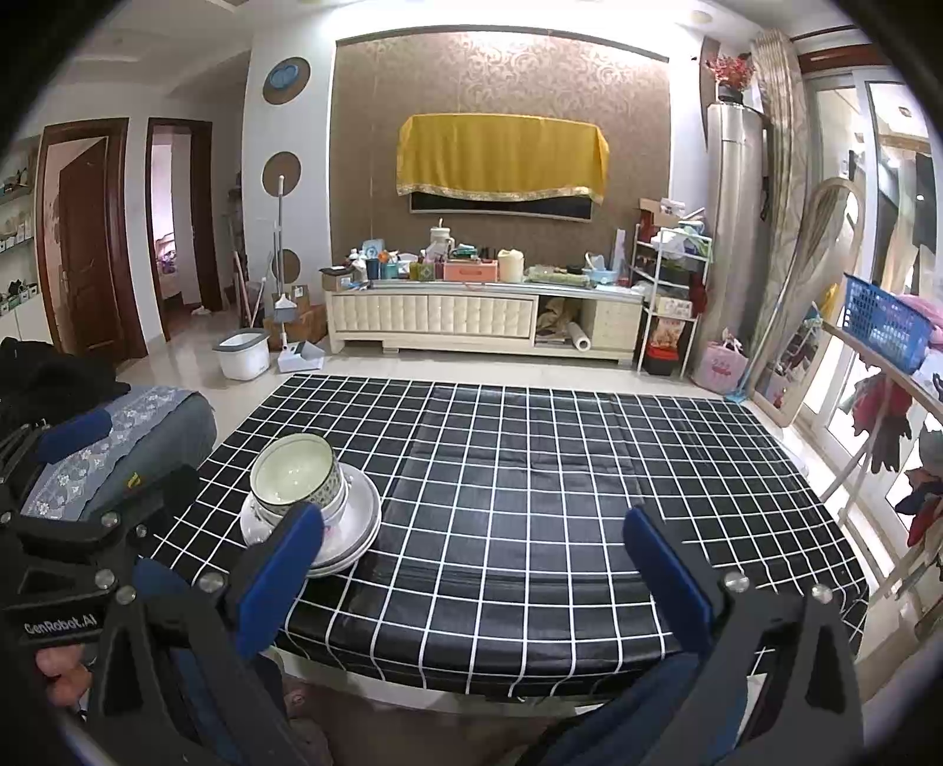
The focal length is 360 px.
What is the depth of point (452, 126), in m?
1.56
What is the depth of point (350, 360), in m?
1.89
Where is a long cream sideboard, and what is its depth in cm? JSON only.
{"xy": [493, 317], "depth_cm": 184.2}
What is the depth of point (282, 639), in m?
0.30
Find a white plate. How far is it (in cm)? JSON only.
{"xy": [348, 541], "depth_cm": 36.0}
